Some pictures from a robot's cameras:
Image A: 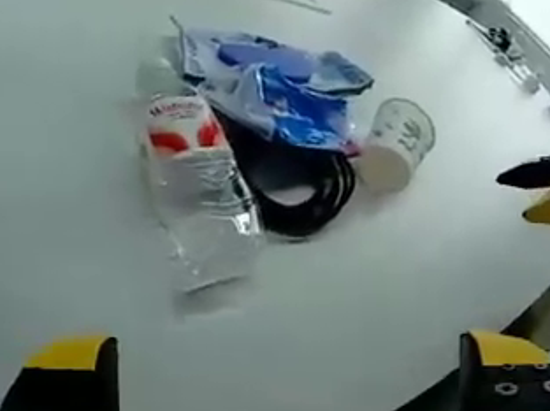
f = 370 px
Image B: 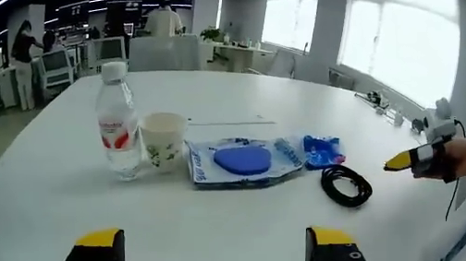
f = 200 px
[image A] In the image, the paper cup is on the right.
